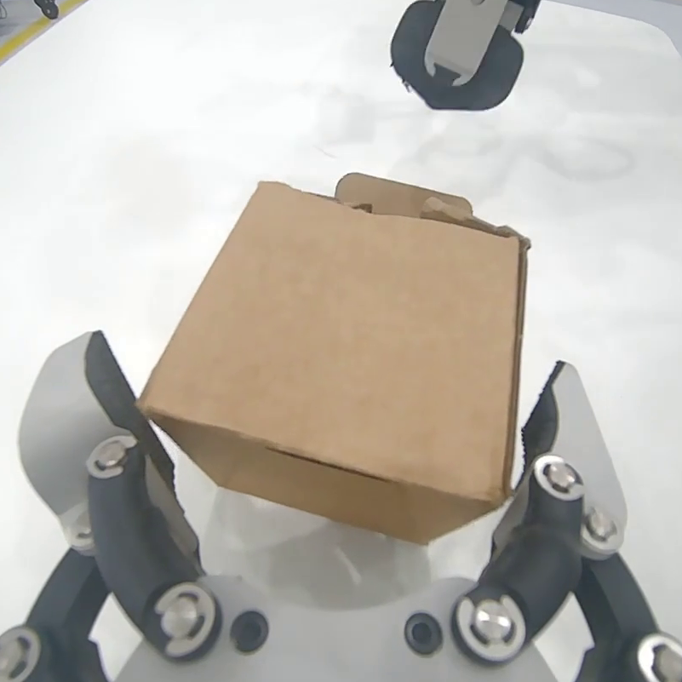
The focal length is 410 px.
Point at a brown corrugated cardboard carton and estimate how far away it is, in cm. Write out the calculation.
Position in the image: (340, 367)
Endpoints: (192, 301), (516, 392)
Size in pixels = √((516 − 192)² + (392 − 301)²) = 337 px
Physical size ≈ 8.2 cm
Distance from the camera = focal length × physical size / size in pixels = 410 × 8.2 / 337 = 10.0 cm
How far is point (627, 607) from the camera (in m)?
0.071
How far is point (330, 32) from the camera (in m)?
0.352
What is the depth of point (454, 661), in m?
0.053
